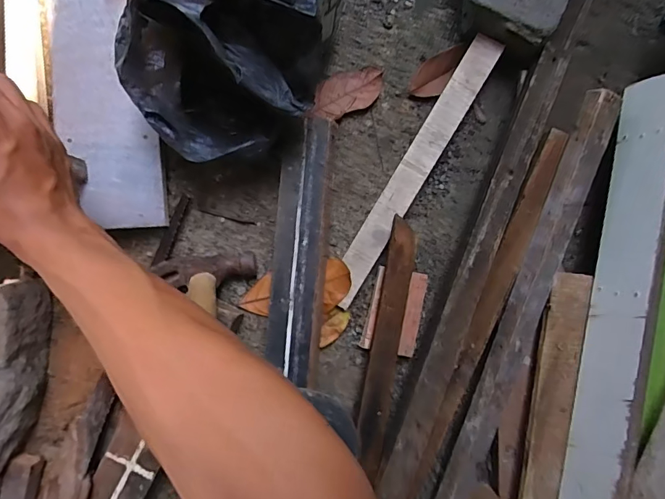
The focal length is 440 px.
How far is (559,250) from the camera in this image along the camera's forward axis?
474 mm

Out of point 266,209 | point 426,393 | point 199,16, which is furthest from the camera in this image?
point 266,209

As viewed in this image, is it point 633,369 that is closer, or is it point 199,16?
point 199,16

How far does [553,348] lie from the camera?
1.624 feet

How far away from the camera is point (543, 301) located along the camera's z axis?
0.49 m

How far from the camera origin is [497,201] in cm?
48.6

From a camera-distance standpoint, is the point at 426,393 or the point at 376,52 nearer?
the point at 426,393

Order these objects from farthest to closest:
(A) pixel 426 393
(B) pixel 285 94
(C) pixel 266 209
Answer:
(C) pixel 266 209 > (A) pixel 426 393 > (B) pixel 285 94

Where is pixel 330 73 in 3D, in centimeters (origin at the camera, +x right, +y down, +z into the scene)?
(-0.3, -21.1, 52.2)

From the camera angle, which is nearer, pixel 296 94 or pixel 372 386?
pixel 296 94

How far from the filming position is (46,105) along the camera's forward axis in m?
0.48

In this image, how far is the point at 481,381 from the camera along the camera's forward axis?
0.50 meters

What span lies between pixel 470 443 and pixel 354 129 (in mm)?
390

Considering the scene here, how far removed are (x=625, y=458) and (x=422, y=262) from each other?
0.29 meters

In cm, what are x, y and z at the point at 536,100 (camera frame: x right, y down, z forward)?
(23.0, -16.7, 49.0)

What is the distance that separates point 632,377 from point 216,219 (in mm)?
479

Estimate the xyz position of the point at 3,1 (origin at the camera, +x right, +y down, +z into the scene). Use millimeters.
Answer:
(-357, -269, 474)

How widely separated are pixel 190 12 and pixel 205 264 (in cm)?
24.8

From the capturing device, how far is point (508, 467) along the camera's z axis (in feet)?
1.71

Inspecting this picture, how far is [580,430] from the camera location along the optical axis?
48.9cm

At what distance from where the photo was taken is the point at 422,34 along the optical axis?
531mm

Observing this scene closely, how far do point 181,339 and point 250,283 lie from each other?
0.30 metres

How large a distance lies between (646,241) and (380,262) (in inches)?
10.93
